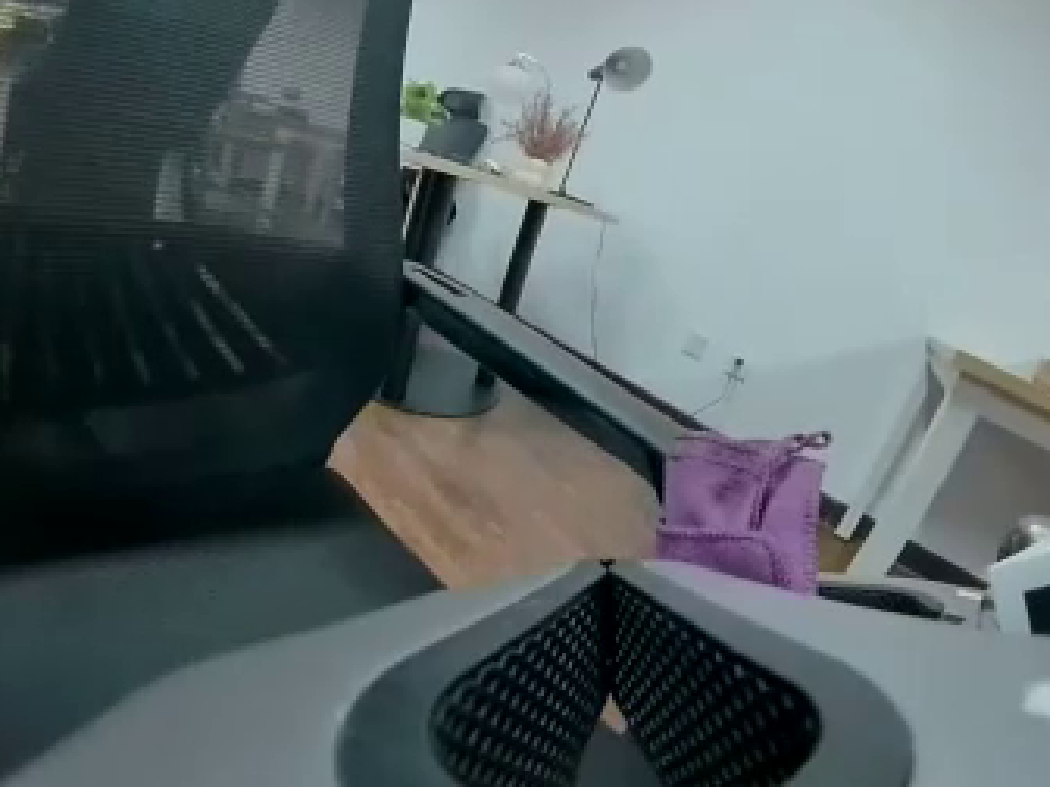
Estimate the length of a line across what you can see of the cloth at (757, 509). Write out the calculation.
Real span ≈ 6.4 cm
Edge pixels: (664, 502), (820, 514)
Apparent span = √((820 - 664)² + (514 - 502)²) = 156 px
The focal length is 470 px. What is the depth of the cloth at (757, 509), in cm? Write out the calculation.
Distance = focal length · real span / apparent span = 470 · 6.4 / 156 = 19.3 cm
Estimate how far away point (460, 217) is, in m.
2.695
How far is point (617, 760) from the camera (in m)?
0.251
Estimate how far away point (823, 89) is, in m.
1.536
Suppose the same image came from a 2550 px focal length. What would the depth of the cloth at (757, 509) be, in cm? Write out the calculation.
Distance = focal length · real span / apparent span = 2550 · 6.4 / 156 = 104.6 cm
